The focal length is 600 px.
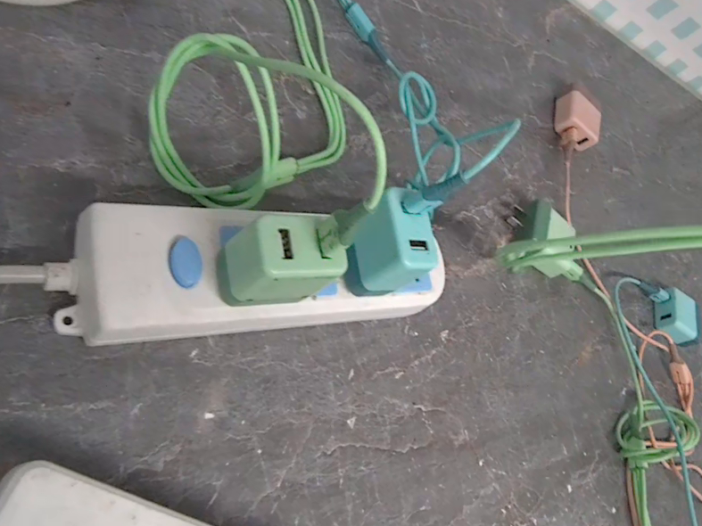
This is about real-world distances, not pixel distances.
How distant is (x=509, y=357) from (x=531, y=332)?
0.03m

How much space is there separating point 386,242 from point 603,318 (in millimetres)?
290

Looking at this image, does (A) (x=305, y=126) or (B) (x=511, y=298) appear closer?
(A) (x=305, y=126)

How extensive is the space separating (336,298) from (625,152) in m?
0.44

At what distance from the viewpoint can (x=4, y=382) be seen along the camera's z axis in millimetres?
259

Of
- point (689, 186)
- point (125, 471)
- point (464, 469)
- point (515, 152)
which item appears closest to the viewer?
point (125, 471)

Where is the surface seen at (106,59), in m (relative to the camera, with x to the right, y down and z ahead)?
(-0.115, -0.094, 0.319)

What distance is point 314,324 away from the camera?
332mm

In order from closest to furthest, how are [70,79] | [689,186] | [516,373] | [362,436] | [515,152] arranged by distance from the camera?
[70,79]
[362,436]
[516,373]
[515,152]
[689,186]

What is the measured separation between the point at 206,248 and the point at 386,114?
181mm

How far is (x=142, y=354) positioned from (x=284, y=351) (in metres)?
0.07

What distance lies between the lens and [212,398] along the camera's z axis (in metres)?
0.30

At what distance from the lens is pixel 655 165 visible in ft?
2.07

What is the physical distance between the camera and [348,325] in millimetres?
349

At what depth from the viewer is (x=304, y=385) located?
0.33 m

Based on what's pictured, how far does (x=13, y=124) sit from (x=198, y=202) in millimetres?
81

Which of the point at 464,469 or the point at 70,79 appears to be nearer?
the point at 70,79

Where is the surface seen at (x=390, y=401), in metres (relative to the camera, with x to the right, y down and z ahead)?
(0.026, 0.075, 0.349)

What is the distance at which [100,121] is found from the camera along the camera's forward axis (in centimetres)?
30.8

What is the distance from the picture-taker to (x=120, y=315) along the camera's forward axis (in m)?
0.26

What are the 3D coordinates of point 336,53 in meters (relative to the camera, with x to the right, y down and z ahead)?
(-0.005, -0.130, 0.405)

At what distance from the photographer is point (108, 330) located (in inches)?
10.06
